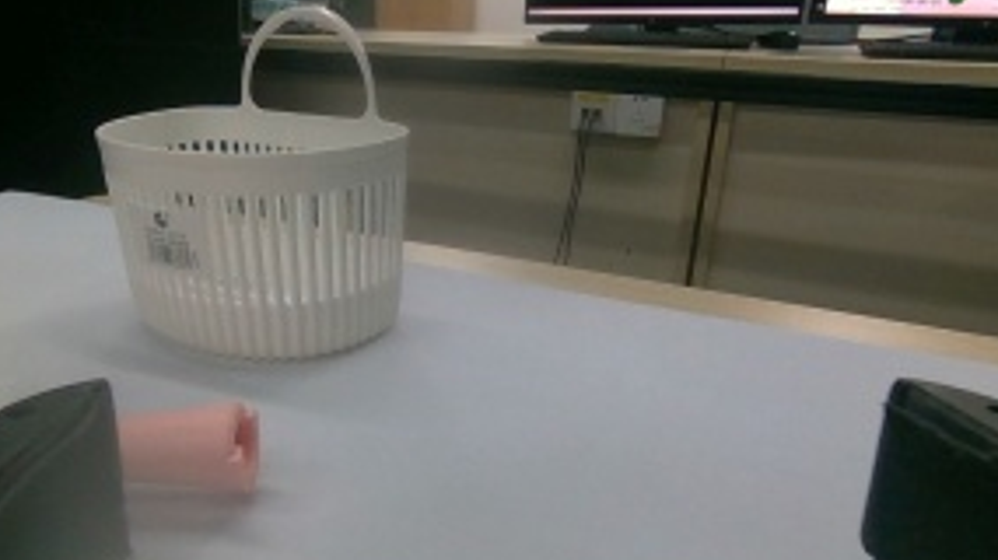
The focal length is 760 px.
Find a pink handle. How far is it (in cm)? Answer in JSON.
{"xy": [190, 449], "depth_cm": 24.5}
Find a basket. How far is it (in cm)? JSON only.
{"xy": [257, 194], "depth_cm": 32.4}
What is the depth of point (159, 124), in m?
0.428
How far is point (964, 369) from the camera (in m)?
0.363
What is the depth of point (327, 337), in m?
0.365
